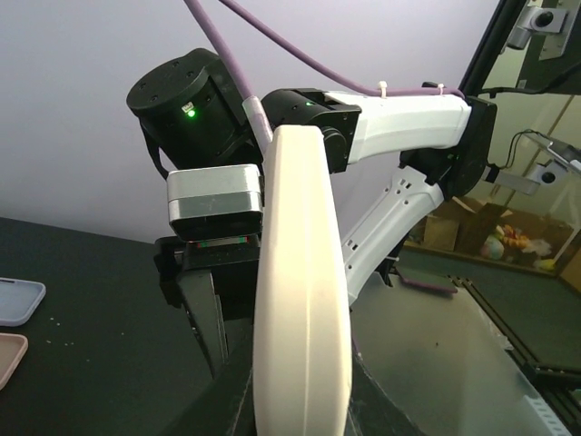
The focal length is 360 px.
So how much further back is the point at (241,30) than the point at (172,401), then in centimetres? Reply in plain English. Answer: From the viewpoint, the point at (241,30) is farther than the point at (172,401) by approximately 17.4 centimeters.
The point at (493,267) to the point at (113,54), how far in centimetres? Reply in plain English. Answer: A straight line from the point at (493,267) to the point at (113,54) would be 326.5 centimeters long.
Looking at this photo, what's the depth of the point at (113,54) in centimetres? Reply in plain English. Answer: The depth of the point at (113,54) is 59.4 centimeters.
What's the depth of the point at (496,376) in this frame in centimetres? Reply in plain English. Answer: From the viewpoint of this photo, the point at (496,376) is 63.8 centimeters away.
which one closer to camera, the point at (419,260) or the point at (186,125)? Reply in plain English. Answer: Of the point at (419,260) and the point at (186,125), the one in front from the camera's view is the point at (186,125).
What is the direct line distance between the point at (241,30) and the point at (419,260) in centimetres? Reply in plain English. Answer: The actual distance between the point at (241,30) and the point at (419,260) is close to 246.8 centimeters.
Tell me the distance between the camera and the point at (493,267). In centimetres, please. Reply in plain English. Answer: The distance from the camera to the point at (493,267) is 305.0 centimeters.
